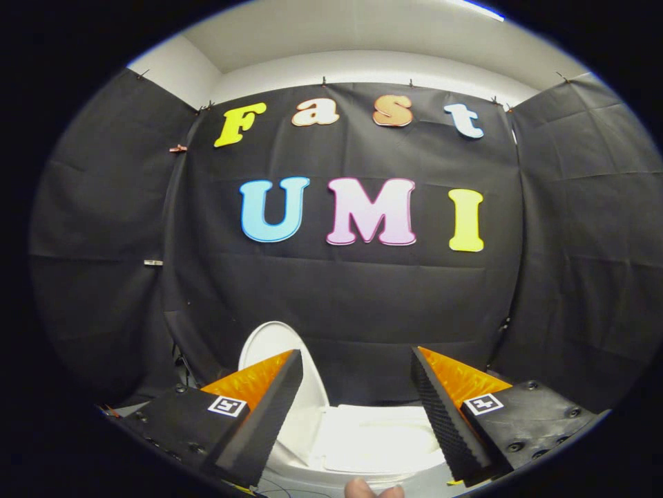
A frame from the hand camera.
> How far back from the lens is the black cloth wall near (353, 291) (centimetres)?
89.7
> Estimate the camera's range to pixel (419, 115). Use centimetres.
83.7
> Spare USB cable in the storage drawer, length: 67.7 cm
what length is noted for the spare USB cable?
The spare USB cable is noted as 67.7 cm long.
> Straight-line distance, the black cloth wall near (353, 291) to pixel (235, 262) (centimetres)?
56.1
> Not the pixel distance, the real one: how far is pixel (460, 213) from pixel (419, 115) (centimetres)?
59.8
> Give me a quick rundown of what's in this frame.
A fisheye view shows two black gripper jaws with orange wedge-shaped parts and black-and-white square markers, reaching toward a white object with a raised rounded lid. Behind it hang black cloth sheets with colorful cutout letters on them. A bit of pale wall and ceiling shows above the cloth, and fingertips poke in at the bottom edge.
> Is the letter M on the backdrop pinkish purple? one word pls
Yes
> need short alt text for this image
Gripper facing colorful letters on black cloth
